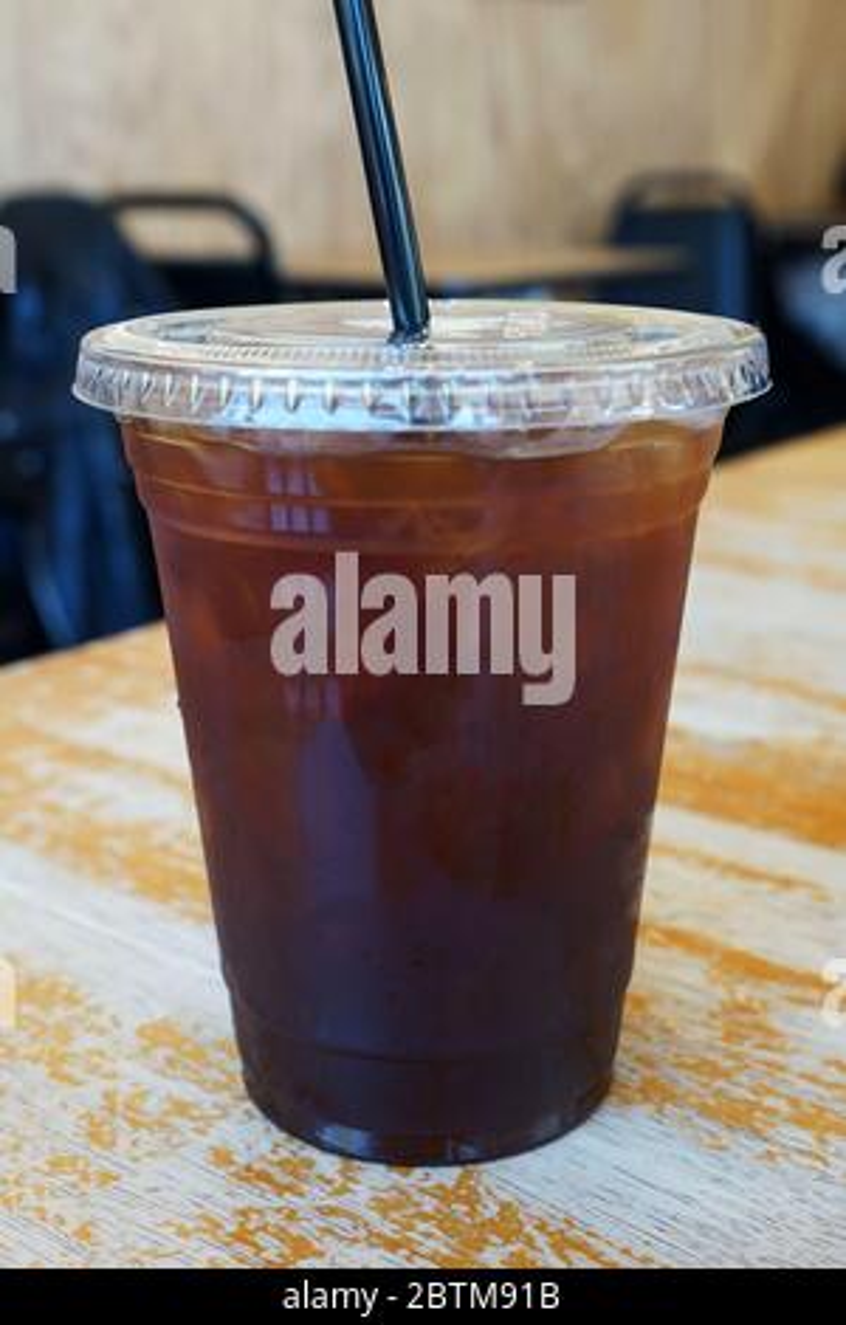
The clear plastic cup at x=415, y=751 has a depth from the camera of 35 centimetres.
